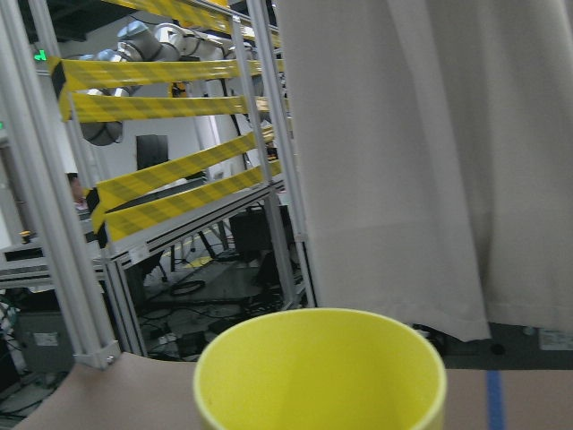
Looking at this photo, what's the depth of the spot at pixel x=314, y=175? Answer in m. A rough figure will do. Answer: Somewhere near 0.94 metres.
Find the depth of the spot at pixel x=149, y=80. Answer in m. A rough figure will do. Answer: I'd estimate 1.55 metres.
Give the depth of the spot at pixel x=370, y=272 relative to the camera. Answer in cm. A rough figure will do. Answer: Depth: 97 centimetres.
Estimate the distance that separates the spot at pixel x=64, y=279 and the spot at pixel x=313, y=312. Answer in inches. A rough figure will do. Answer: It's about 14 inches.
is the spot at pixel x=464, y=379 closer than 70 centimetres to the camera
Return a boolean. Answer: True
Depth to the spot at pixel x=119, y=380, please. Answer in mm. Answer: About 420 millimetres from the camera.
